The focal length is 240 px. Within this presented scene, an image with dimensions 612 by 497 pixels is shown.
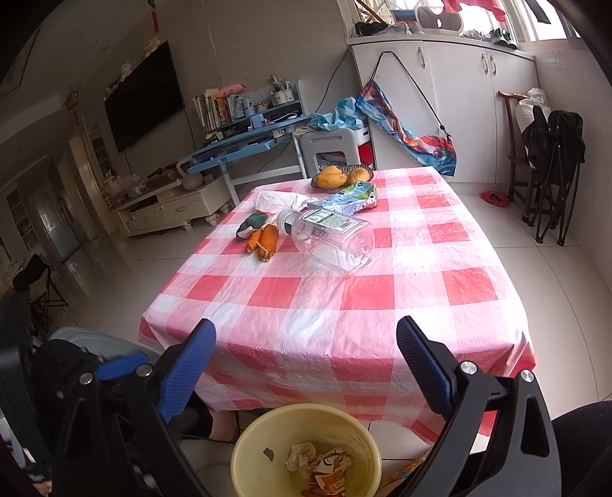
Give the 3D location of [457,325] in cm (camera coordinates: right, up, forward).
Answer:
(13.7, -6.2, 17.4)

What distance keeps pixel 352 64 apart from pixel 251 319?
1.538m

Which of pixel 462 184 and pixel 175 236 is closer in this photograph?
pixel 462 184

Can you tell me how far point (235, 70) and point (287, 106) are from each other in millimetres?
540

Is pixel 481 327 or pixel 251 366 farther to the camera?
pixel 251 366

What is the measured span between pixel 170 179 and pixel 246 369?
1804mm

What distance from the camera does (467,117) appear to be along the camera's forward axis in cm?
89.8

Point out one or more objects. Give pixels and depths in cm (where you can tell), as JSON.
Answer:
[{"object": "green scrap", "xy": [251, 224], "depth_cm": 38.0}, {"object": "pale yellow bin", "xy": [306, 451], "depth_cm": 38.7}, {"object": "white crumpled bag", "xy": [279, 201], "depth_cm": 47.9}, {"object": "blue-green carton", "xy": [344, 201], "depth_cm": 35.7}, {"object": "clear plastic bottle", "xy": [329, 241]}, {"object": "printed orange-and-white wrapper", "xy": [329, 472]}]

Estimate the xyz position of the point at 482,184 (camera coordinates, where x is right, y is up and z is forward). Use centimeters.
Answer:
(109.2, 44.5, 110.1)

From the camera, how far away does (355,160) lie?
118.1 cm

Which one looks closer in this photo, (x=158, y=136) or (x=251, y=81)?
(x=251, y=81)

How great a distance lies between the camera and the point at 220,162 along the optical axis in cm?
113.3

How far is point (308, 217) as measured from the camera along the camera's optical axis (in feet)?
0.964

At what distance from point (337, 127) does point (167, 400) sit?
4.259 feet

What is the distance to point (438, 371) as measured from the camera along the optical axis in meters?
0.068

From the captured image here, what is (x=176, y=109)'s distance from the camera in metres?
1.439

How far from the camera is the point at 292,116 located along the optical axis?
1240mm

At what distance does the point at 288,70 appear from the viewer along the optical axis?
3.883 feet
